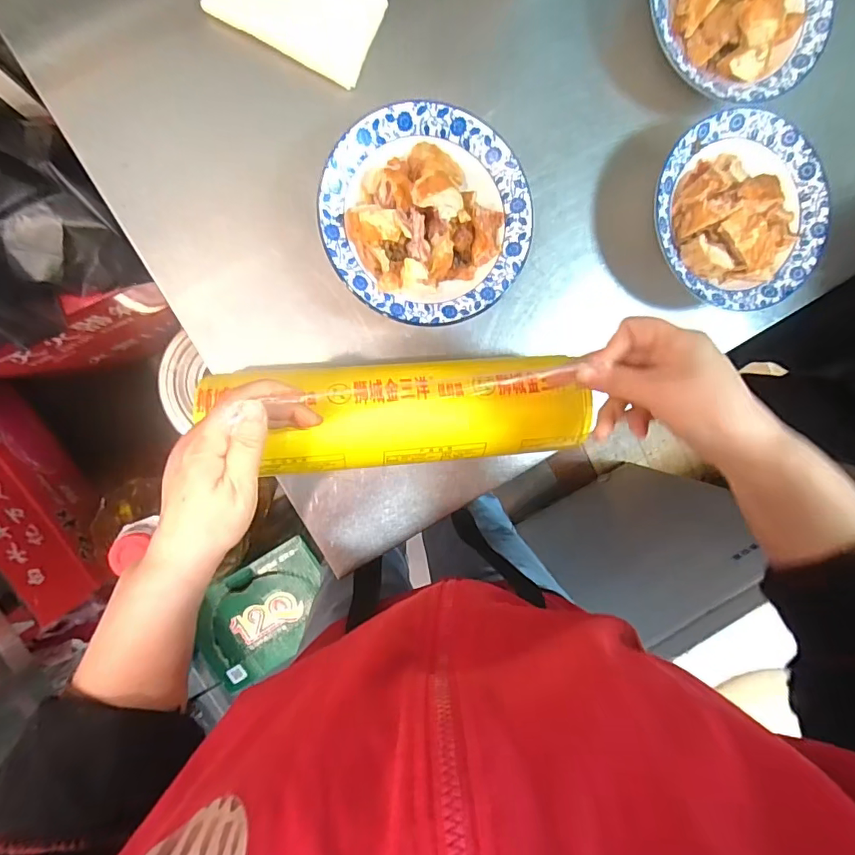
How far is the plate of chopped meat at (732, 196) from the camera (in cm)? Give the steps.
Edges: (742, 107), (742, 311)
Actual size ~ 18.5 cm
Size in pixels = 311 - 107 = 204 px
Focal length ~ 500 px
Depth = focal length * actual size / size in pixels = 500 * 18.5 / 204 = 45.3 cm
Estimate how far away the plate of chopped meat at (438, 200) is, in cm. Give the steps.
Edges: (425, 99), (425, 325)
Actual size ~ 19.2 cm
Size in pixels = 325 - 99 = 226 px
Depth = focal length * actual size / size in pixels = 500 * 19.2 / 226 = 42.5 cm
